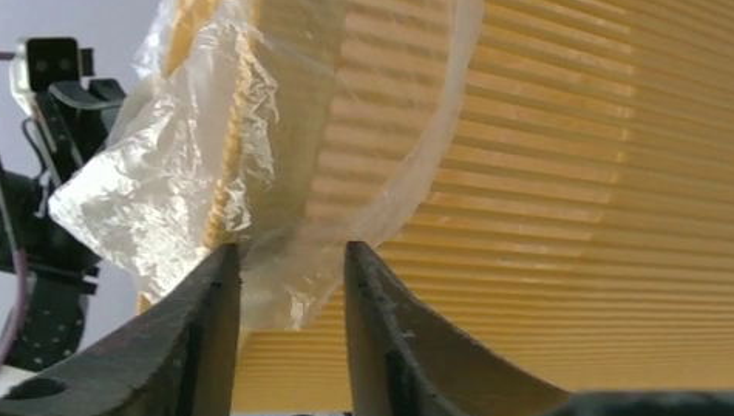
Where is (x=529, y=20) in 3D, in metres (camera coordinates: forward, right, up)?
(0.169, 0.041, 0.047)

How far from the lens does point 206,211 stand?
0.146 m

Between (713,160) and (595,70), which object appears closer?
(595,70)

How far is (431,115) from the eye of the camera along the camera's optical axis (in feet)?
0.510

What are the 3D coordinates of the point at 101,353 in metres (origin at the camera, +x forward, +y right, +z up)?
(0.084, -0.034, -0.018)

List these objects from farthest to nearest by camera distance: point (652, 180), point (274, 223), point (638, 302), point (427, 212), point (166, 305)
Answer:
point (638, 302)
point (652, 180)
point (427, 212)
point (274, 223)
point (166, 305)

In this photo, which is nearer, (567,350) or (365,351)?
(365,351)

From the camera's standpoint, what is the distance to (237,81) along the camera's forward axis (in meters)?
0.135

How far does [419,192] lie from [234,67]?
0.054m

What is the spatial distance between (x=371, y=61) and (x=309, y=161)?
1.02 inches

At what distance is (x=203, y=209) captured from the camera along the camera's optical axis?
0.147 metres

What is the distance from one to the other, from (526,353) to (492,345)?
15mm

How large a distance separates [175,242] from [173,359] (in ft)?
0.257

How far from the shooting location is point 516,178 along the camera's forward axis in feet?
0.573

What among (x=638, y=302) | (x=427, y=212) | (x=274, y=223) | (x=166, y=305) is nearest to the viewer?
(x=166, y=305)

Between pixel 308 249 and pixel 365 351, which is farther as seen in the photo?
pixel 308 249

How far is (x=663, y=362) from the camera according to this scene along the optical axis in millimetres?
247

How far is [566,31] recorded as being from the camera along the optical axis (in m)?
0.176

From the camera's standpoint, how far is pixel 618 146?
0.604 ft

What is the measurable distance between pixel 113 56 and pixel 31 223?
1.227ft

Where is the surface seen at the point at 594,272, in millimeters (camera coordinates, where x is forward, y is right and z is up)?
(200, 65, -18)

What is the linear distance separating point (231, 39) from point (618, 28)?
4.33 inches

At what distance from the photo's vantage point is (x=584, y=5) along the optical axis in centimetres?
18.0
